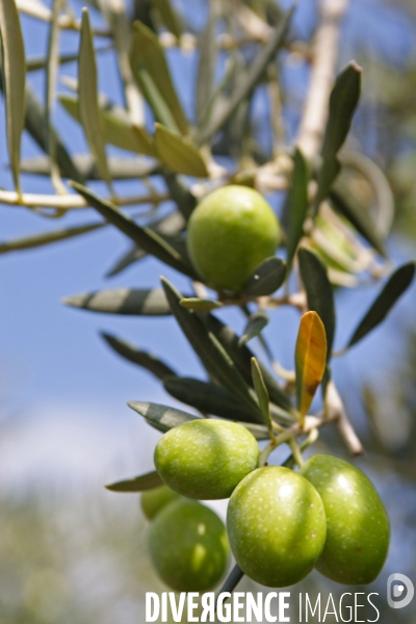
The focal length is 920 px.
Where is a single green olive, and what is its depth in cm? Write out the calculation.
Pixel: (349, 521)
Edges: (332, 456), (365, 583)
Size in the image = √((365 − 332)² + (583 − 456)²) = 131 px
Real size ≈ 2.4 cm
Depth = focal length × real size ÷ size in the image = 920 × 2.4 ÷ 131 = 16.9 cm
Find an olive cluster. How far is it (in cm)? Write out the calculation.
Pixel: (259, 513)
Edges: (145, 494), (388, 538)
Size in the image = √((388 − 145)² + (538 − 494)²) = 247 px
Real size ≈ 4.5 cm
Depth = focal length × real size ÷ size in the image = 920 × 4.5 ÷ 247 = 16.8 cm
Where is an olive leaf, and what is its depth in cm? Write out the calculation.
Pixel: (91, 97)
Edges: (82, 9), (109, 186)
Size in the image = √((109 − 82)² + (186 − 9)²) = 179 px
Real size ≈ 4.2 cm
Depth = focal length × real size ÷ size in the image = 920 × 4.2 ÷ 179 = 21.6 cm
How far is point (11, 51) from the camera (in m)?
0.199
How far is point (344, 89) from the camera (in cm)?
19.9
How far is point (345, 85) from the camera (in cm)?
19.9
